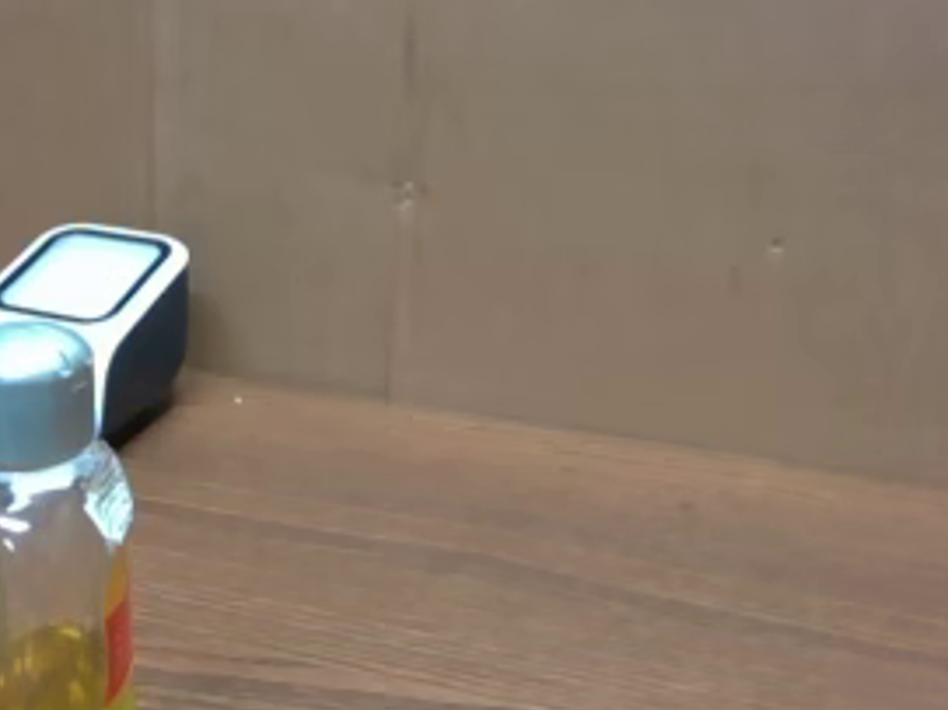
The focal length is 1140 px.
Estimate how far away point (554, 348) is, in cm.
62.2
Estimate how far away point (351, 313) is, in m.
0.649
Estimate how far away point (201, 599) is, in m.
0.462
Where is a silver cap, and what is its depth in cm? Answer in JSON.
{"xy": [22, 361], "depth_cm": 25.4}
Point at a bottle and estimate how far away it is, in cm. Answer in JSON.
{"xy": [40, 512], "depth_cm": 26.3}
